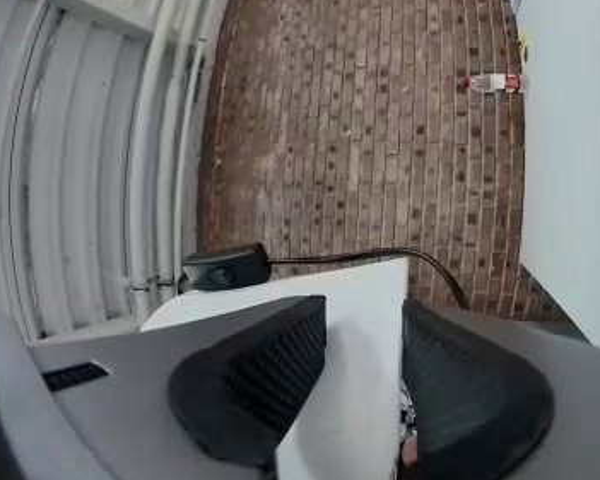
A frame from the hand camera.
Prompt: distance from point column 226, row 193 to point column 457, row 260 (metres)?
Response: 1.263 metres

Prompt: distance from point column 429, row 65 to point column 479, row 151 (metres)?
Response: 0.435 metres

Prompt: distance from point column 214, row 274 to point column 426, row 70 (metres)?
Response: 1.127 metres

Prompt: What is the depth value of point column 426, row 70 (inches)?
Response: 32.9 inches

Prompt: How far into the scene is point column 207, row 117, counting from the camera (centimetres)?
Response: 154.0 centimetres

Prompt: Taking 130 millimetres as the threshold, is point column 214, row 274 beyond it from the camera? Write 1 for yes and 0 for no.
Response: 1

